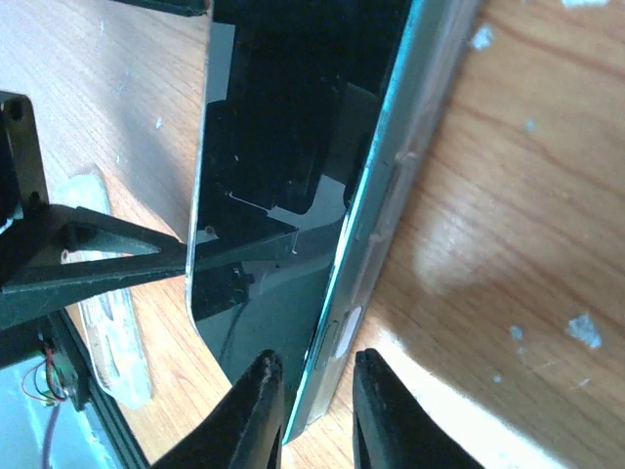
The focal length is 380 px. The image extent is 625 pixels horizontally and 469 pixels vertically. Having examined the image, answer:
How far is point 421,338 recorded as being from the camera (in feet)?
0.319

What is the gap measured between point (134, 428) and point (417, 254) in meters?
0.295

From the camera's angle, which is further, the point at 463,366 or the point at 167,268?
the point at 167,268

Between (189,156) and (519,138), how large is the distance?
123 millimetres

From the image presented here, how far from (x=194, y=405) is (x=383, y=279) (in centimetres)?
15.3

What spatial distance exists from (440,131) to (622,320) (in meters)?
0.049

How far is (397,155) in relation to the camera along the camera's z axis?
0.281ft

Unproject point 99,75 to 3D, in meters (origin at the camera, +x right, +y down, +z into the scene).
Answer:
(-0.114, -0.084, 0.202)

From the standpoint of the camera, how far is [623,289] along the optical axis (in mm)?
66

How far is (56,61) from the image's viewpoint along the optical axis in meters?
0.244

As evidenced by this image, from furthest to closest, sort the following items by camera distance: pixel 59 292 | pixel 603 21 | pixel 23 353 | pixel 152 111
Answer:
pixel 23 353, pixel 152 111, pixel 59 292, pixel 603 21

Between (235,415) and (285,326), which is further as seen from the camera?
(285,326)

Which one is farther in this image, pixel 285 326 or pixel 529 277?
pixel 285 326

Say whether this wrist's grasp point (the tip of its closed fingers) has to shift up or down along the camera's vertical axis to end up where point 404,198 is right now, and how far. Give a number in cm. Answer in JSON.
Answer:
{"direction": "up", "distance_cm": 4.1}

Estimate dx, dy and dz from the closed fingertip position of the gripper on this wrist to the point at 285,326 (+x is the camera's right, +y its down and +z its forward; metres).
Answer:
(-0.009, -0.004, 0.019)

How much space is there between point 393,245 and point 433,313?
0.019m

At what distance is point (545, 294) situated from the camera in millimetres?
75

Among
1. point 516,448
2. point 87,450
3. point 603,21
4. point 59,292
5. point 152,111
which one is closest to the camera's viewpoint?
point 603,21

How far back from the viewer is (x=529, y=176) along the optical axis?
2.86 inches

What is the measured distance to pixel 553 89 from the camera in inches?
2.65

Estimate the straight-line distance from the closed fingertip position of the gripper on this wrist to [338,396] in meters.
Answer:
0.034

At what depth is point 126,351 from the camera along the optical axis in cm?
25.4

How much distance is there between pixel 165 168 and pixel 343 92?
11.5 centimetres

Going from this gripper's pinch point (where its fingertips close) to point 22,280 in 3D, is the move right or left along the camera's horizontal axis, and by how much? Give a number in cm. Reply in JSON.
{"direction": "left", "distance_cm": 10.4}

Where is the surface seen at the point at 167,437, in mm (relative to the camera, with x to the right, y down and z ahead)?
(-93, 132, 244)

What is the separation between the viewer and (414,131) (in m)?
0.084

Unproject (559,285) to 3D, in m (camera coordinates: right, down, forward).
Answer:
(0.048, 0.010, 0.073)
